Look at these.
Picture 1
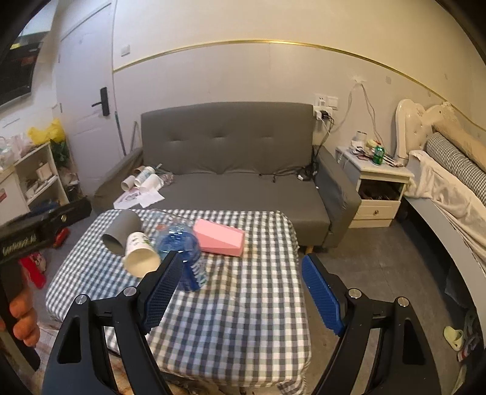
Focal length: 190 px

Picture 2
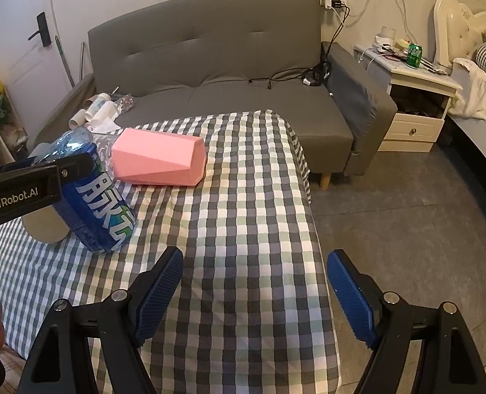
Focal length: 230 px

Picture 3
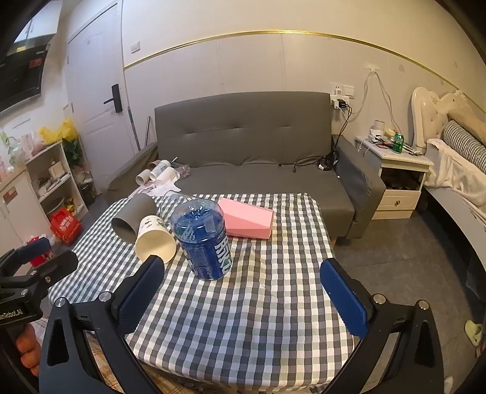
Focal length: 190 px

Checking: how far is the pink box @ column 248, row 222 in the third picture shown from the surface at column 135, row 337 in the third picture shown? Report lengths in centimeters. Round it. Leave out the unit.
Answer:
26
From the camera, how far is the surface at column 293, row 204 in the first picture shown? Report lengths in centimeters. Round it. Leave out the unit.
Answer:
89
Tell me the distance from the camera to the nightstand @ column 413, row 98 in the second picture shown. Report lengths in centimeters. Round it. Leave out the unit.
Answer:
94
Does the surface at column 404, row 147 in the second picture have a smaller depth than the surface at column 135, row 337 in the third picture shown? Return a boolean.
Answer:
false
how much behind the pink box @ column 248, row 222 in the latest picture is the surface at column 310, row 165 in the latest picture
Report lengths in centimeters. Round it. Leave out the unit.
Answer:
74
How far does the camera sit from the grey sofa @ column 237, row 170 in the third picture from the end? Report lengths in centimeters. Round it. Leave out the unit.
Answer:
117
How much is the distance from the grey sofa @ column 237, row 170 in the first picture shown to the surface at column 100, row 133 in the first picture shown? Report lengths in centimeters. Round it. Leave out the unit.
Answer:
130
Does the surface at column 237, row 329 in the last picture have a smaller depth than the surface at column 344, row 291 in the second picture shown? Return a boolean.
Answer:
false
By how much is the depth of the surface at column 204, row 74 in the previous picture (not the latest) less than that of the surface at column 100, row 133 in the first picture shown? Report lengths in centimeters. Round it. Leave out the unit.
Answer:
31
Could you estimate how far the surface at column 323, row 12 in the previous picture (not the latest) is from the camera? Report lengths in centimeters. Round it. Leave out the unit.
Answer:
75
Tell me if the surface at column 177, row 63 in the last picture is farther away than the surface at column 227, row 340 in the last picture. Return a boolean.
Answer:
true
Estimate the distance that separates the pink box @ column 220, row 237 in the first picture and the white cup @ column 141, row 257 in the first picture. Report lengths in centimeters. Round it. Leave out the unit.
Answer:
16
